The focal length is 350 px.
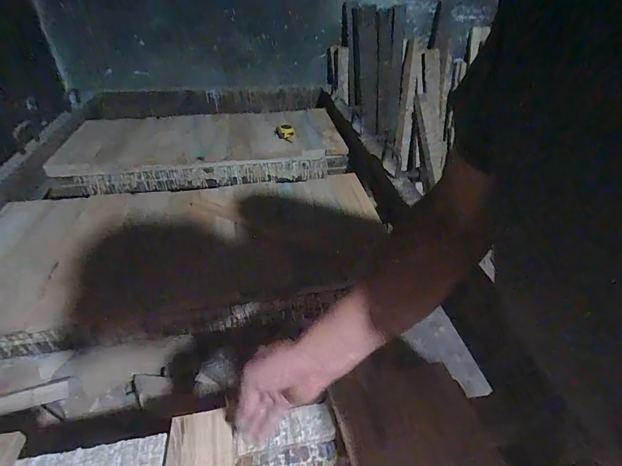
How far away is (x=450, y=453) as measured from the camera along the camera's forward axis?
1.755 feet

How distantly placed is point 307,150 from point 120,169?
610 mm

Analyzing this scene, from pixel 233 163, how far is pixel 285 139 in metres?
0.201

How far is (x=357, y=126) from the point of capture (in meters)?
1.265

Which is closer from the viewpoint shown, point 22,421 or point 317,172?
point 22,421

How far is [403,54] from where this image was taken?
1.602 m

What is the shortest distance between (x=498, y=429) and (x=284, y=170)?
919 mm

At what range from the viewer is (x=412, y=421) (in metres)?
0.571

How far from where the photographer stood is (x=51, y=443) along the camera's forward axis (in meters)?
0.859

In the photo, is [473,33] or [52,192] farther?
[473,33]

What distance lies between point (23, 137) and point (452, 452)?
131.5 centimetres

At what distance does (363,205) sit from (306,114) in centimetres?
53.8

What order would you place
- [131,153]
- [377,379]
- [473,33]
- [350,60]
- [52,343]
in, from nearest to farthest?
[377,379] → [52,343] → [131,153] → [350,60] → [473,33]

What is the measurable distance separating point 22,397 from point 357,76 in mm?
1542

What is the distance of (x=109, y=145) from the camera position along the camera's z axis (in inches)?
45.40

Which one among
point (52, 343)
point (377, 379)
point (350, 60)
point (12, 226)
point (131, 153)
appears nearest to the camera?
point (377, 379)

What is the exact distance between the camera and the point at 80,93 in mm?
1321

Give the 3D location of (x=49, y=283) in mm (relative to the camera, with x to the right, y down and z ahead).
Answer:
(-522, 100, 696)

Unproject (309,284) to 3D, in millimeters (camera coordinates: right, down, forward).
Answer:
(-4, 112, 757)

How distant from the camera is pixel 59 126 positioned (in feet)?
3.750

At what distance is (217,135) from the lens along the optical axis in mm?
1176

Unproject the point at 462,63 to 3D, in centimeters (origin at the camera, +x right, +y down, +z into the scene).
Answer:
(74.9, -84.0, 172.5)

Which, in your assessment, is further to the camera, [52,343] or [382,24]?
[382,24]
